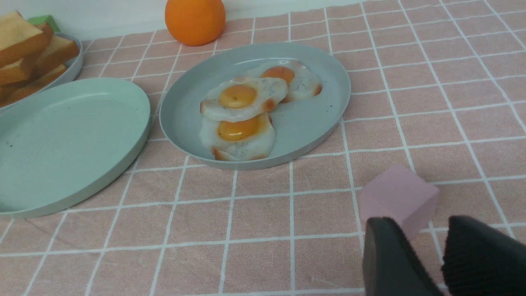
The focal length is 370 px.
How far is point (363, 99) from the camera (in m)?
0.362
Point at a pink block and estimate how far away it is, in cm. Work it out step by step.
Position in the image: (399, 197)
Edge pixels: (365, 185), (433, 214)
Size in the image = sqrt((433 - 365)^2 + (214 - 185)^2) = 74 px
Physical size ≈ 4.9 cm
Distance from the camera = focal length * physical size / size in the image = 370 * 4.9 / 74 = 24.5 cm
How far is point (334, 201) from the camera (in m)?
0.282
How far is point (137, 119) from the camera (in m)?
0.388
